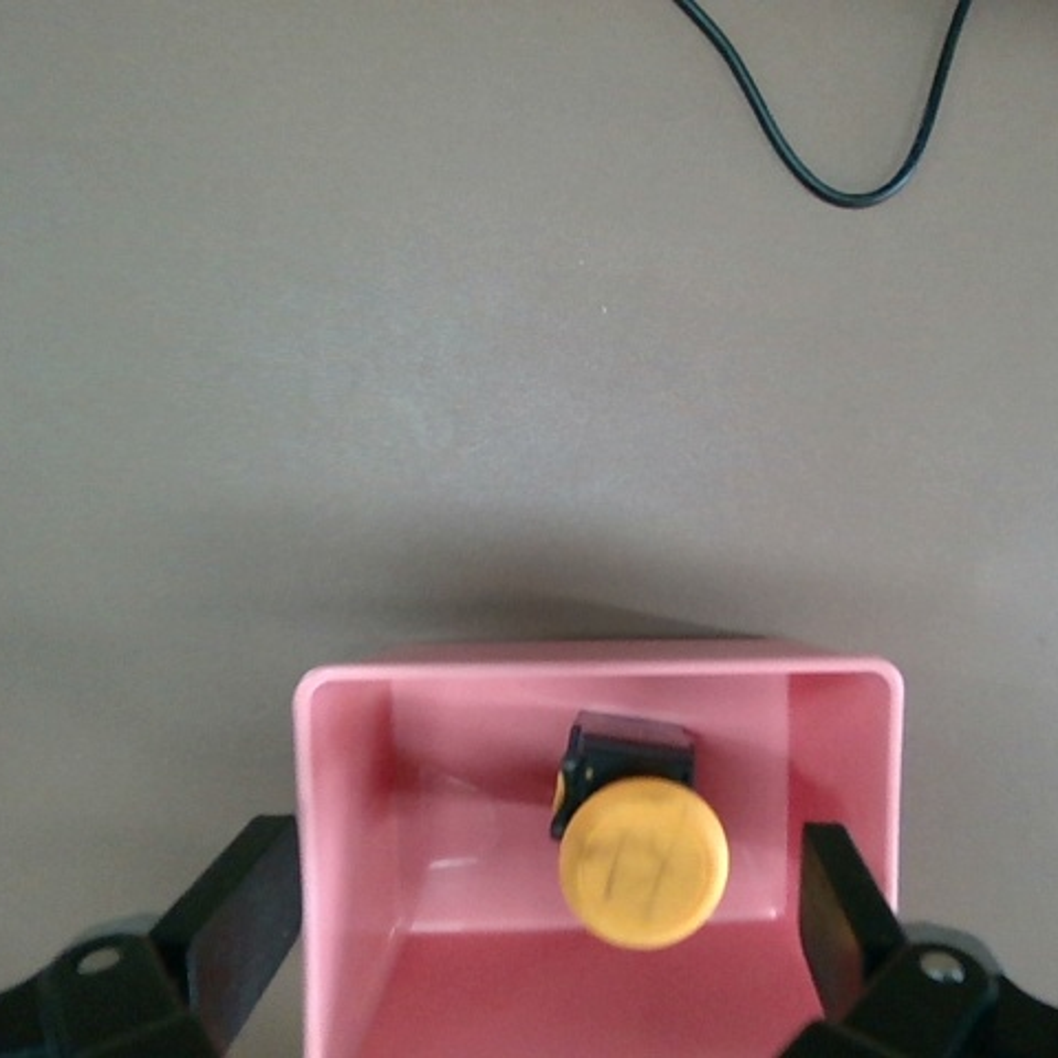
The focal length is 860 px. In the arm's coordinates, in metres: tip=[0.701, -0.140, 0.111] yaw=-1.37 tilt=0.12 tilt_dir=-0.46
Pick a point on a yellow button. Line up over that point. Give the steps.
Yellow button: at (642, 860)
Where the gripper would land: (551, 715)
Gap right in the image ≈ 0.019 m
Gap up in the image ≈ -0.015 m
Image right, in the arm's axes = (cos(yaw), sin(yaw)) = (cos(-1.37), sin(-1.37)) = (0.199, -0.980)
Image up, in the arm's axes = (-sin(yaw), cos(yaw)) = (0.980, 0.199)
Move = gap right × image right + gap up × image up = 0.019 × (0.199, -0.980) + (-0.015) × (0.980, 0.199) = (-0.011, -0.022) m
New position = tip + move = (0.701, -0.140) + (-0.011, -0.022) = (0.690, -0.162) m
Length of the move = √((-0.011)² + (-0.022)²) = 0.025 m
Lined up before moving (within 0.02 m)? 0.025 ≥ 0.02, so no
